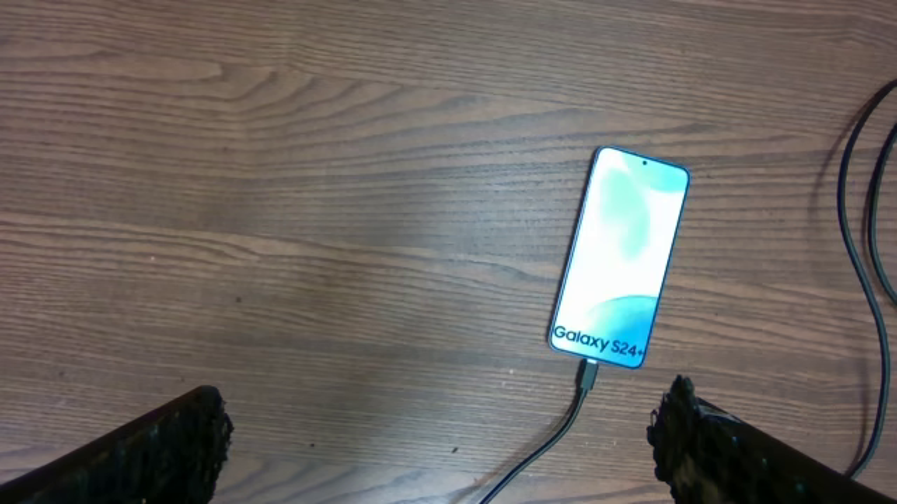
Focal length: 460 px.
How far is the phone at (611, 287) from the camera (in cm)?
34.4
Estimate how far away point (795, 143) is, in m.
0.359
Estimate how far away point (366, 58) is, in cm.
33.6
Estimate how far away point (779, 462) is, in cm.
6.5
